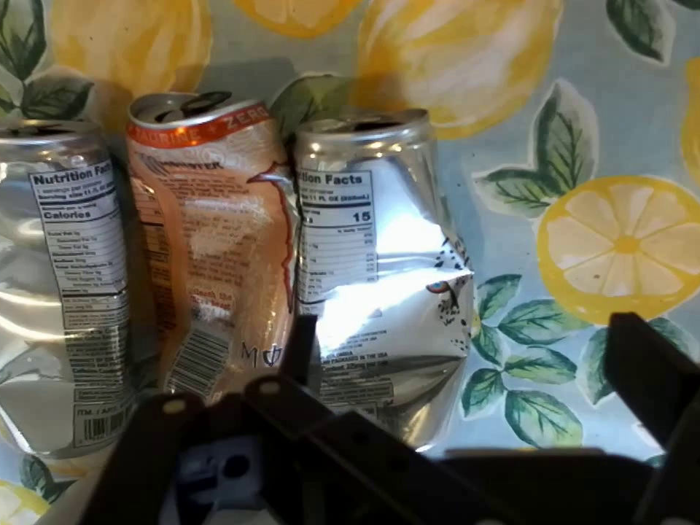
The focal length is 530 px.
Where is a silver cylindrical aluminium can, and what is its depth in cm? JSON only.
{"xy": [30, 168], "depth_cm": 20.8}
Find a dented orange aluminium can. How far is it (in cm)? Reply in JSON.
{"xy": [208, 159], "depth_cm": 20.1}
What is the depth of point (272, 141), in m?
0.207
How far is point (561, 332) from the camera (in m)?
0.271
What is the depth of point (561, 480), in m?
0.089
